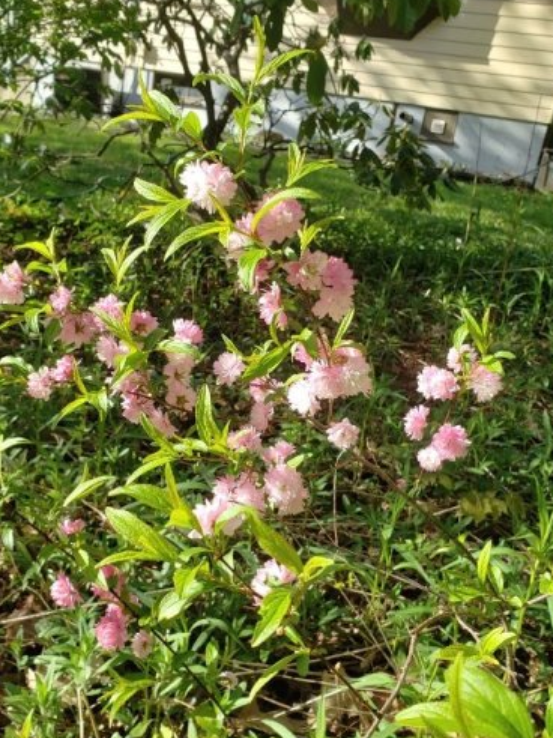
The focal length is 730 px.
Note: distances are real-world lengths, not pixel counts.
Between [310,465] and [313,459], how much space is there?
41 mm

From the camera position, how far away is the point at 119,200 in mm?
3265

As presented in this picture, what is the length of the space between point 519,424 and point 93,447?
1.41 metres

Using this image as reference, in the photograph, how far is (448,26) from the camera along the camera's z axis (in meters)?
8.78

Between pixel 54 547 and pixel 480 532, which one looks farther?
pixel 480 532

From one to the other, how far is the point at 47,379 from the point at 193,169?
0.59m

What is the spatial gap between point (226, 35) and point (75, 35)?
99 centimetres

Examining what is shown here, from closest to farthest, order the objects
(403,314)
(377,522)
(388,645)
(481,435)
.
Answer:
(388,645) → (377,522) → (481,435) → (403,314)

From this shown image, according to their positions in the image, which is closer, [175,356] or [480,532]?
[175,356]

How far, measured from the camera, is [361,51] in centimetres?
415

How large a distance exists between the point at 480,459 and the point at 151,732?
127cm

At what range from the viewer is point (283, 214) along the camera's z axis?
1172 millimetres

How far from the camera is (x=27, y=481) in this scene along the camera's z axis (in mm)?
1712

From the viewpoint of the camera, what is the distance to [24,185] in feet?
11.7

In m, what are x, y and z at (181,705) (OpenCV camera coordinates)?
(-0.19, 0.68, 1.49)

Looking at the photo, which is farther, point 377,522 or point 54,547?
point 377,522

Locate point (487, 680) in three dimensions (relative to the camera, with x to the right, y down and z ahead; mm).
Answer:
(193, 284, 673)

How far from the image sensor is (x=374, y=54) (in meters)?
8.88

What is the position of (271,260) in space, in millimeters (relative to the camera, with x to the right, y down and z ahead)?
(-9, -183, 1245)

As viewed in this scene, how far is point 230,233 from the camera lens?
1131 millimetres

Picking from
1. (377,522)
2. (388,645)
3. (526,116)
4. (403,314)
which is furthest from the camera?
(526,116)

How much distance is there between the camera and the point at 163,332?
1.36 meters

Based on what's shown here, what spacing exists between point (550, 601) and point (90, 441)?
1.46 meters
